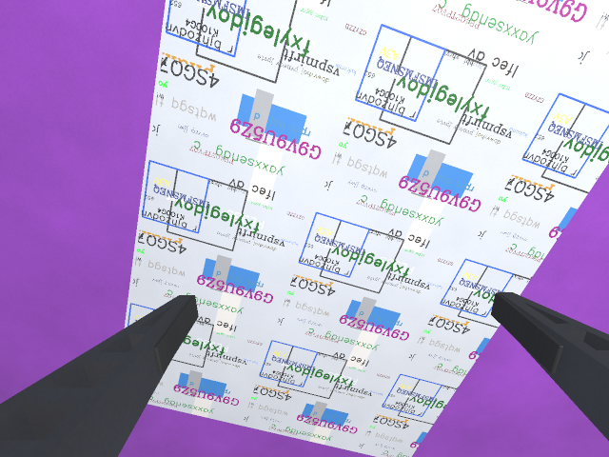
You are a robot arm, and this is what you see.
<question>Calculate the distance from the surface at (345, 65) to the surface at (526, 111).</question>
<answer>0.084 m</answer>
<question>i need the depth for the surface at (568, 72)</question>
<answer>0.120 m</answer>
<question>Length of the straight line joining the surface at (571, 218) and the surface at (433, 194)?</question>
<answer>0.073 m</answer>
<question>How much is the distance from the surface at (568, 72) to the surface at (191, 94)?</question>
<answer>0.164 m</answer>
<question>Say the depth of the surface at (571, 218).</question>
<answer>0.141 m</answer>
